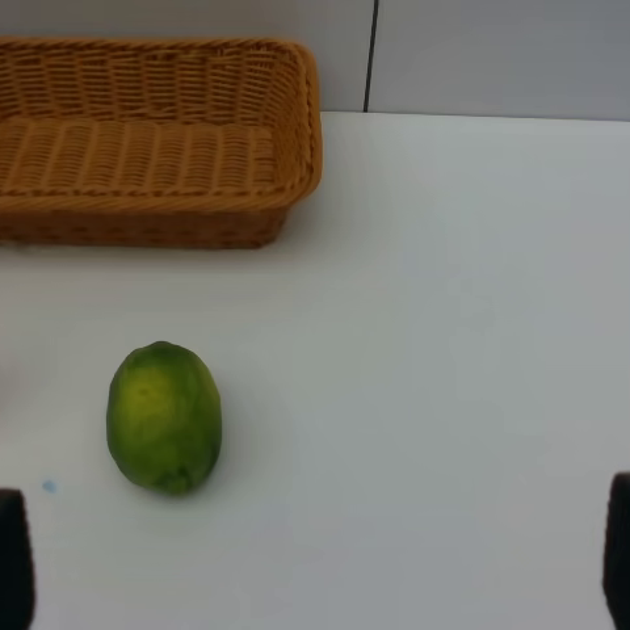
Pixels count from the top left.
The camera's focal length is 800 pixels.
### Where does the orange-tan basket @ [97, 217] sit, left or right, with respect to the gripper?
left

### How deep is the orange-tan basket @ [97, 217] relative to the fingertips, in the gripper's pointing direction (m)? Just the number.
0.403

